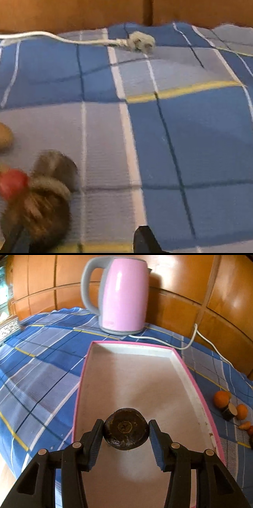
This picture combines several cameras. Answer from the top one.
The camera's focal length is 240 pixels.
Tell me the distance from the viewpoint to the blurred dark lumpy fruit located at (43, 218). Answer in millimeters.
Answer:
It's about 128 mm away.
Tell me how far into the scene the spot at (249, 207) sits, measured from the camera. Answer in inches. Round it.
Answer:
Estimated at 6 in.
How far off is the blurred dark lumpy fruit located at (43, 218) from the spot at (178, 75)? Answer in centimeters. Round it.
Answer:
~19 cm
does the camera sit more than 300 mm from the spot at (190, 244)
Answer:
No.
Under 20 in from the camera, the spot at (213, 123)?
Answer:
Yes.
